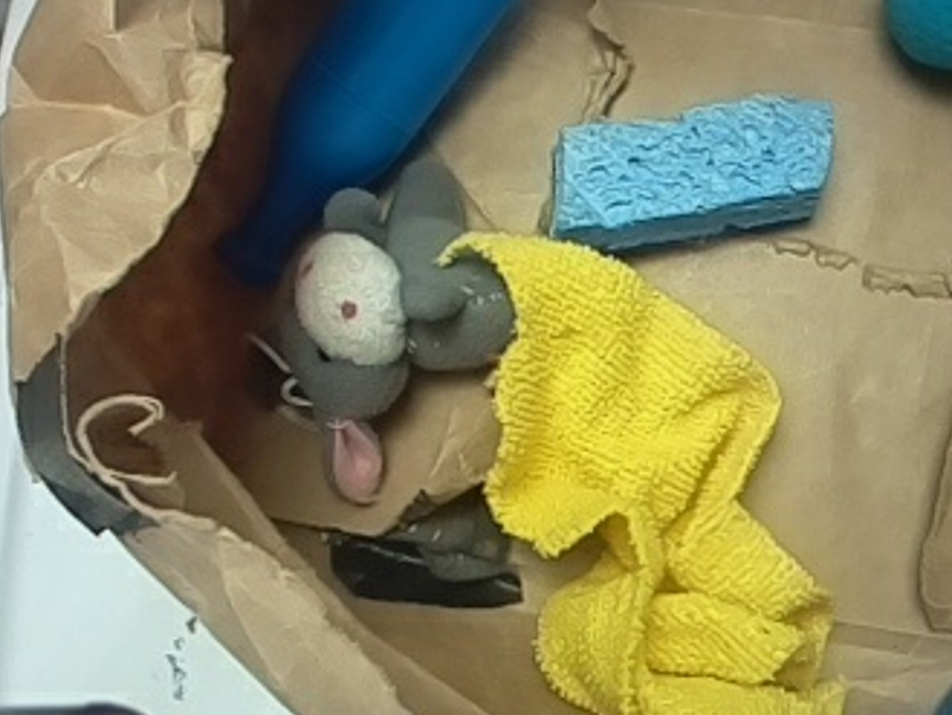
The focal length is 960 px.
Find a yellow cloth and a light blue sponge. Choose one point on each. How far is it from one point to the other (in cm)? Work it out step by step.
Yellow cloth: at (649, 502), depth ~ 21.7 cm
Light blue sponge: at (690, 169), depth ~ 22.1 cm
Offset in the image plane ~ 7.8 cm
Depth offset = 22.1 - 21.7 = 0.4 cm
Distance = sqrt(offset in the image plane**2 + depth offset**2) = sqrt(7.8**2 + 0.4**2) = 7.8 cm
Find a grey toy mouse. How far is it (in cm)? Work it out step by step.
Position in the image: (368, 305)
Edges: (293, 376), (501, 280)
Apparent size = sqrt((501 - 293)**2 + (376 - 280)**2) = 229 px
Actual size ~ 5.2 cm
Depth = focal length * actual size / apparent size = 960 * 5.2 / 229 = 21.8 cm
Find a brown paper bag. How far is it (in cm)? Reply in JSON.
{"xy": [137, 96], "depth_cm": 15.9}
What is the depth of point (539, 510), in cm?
21.3
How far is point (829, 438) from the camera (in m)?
0.24
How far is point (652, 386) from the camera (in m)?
0.22
